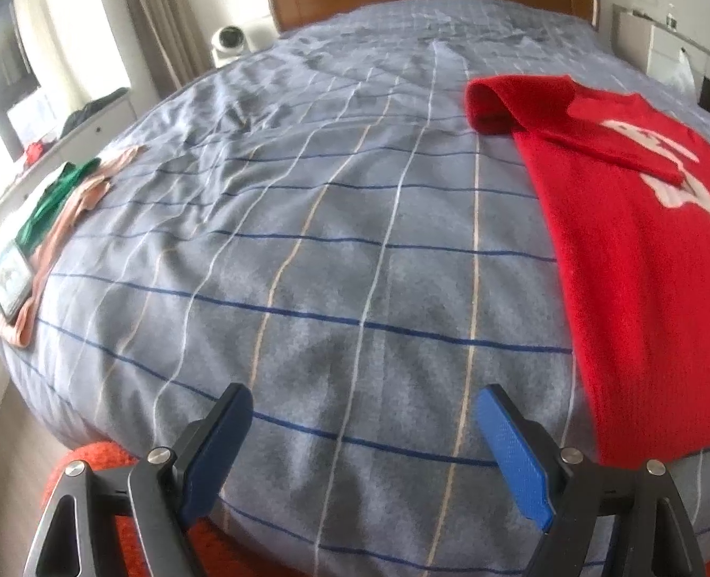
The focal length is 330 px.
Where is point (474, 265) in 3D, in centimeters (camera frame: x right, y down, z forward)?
(5.7, -1.1, 15.0)

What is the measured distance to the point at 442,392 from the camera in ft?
0.399

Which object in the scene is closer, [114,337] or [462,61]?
[114,337]

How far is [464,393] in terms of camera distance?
12.0 cm

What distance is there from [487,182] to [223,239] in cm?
16.8

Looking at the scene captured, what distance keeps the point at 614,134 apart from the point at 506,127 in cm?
13.0

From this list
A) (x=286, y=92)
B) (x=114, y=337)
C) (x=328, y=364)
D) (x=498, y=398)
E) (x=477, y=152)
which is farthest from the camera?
(x=286, y=92)

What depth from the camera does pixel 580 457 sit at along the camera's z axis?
6.1 centimetres

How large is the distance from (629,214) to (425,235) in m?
0.136

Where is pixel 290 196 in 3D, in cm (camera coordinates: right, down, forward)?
(-4.3, -6.1, 20.9)

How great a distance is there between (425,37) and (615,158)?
78.6 centimetres

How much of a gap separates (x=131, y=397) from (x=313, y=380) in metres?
0.104

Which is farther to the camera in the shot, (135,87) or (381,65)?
(135,87)

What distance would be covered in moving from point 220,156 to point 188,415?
0.807 ft

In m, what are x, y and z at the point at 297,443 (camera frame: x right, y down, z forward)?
(-0.023, 0.062, 0.121)

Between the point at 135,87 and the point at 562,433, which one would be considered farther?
the point at 135,87

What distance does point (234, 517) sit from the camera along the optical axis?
0.110m

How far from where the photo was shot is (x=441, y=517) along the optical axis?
0.328 ft

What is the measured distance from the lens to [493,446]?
90 mm

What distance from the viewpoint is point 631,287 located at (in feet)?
0.386

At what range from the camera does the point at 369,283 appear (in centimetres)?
15.4

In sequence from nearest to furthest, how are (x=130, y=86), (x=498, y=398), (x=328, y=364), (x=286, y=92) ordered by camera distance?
(x=498, y=398) < (x=328, y=364) < (x=286, y=92) < (x=130, y=86)

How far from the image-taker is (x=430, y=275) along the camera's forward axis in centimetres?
15.1
